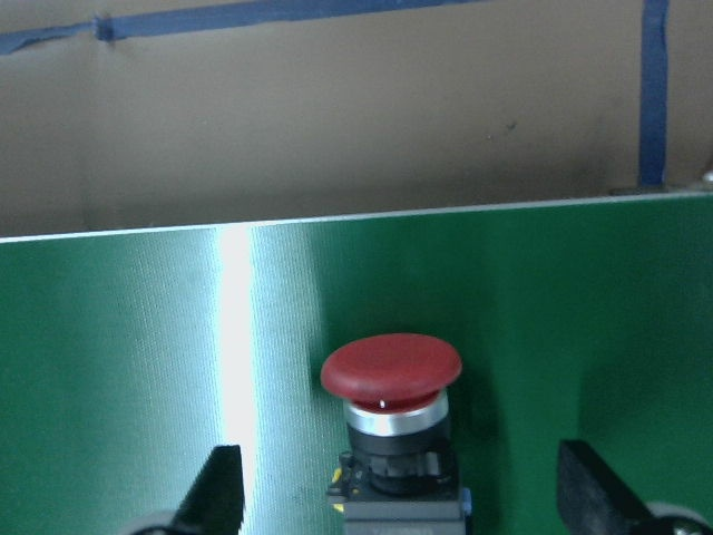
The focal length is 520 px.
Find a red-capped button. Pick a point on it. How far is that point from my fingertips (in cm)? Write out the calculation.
Where the fingertips would meet: at (396, 454), depth ≈ 16.0 cm
Red-capped button: at (399, 370), depth ≈ 14.4 cm
Ahead = object depth - fingertip depth = 14.4 - 16.0 = -1.6 cm
Right of the fingertips ≈ 0.0 cm
Down from the fingertips ≈ -2.9 cm
Distance = sqrt(ahead^2 + right^2 + down^2) = sqrt((-1.6)^2 + 0.0^2 + (-2.9)^2) = 3.3 cm
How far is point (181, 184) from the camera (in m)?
0.24
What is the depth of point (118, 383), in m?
0.18
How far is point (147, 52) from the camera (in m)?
0.24
